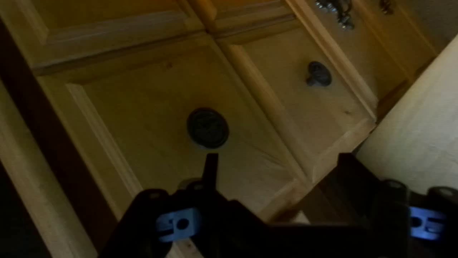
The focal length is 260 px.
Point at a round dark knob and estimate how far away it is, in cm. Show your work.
Position in the image: (207, 127)
Endpoints: (199, 144), (216, 111)
Apparent size = sqrt((216 - 199)^2 + (144 - 111)^2) = 37 px
Real size ≈ 2.8 cm
Distance = focal length * real size / apparent size = 260 * 2.8 / 37 = 19.7 cm
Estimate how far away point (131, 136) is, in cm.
18.3
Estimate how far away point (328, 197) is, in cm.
27.7
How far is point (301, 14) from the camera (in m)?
0.340
